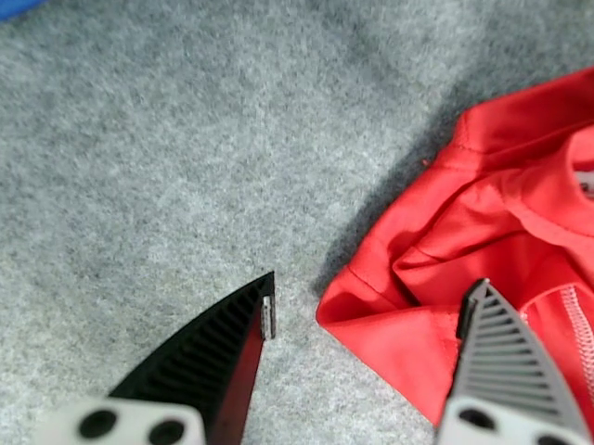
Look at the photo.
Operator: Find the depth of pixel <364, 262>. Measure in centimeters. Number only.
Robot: 16.2
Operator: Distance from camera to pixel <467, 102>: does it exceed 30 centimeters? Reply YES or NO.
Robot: NO
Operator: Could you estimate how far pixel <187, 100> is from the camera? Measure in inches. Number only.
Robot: 5.9
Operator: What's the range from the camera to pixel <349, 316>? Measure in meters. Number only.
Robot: 0.168
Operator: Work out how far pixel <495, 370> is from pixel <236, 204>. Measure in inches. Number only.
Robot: 4.1
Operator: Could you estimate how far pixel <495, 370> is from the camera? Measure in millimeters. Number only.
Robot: 82
